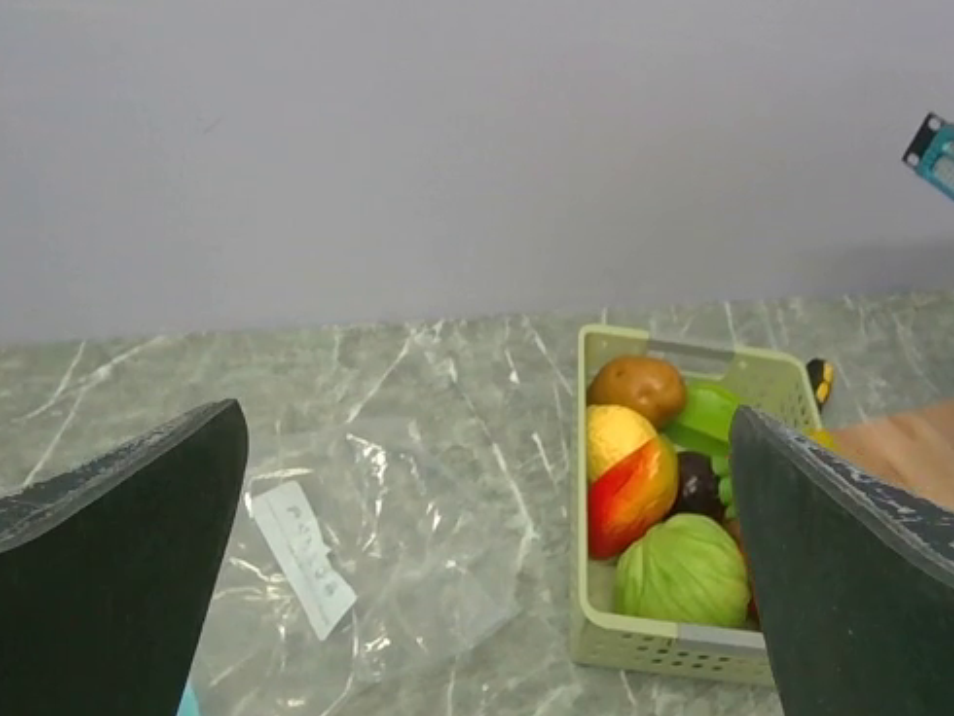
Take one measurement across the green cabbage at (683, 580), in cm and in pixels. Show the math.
True span ≈ 7.6 cm
Edges: (679, 621), (690, 515)
Apparent span = sqrt((690 - 679)^2 + (621 - 515)^2) = 107 px
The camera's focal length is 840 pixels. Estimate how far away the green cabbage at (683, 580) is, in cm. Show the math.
Depth = focal length * true span / apparent span = 840 * 7.6 / 107 = 59.7 cm
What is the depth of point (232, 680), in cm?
55.7
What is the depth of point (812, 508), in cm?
10.6
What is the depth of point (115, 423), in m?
0.696
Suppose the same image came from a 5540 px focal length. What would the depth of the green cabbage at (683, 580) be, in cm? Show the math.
Depth = focal length * true span / apparent span = 5540 * 7.6 / 107 = 393.5 cm
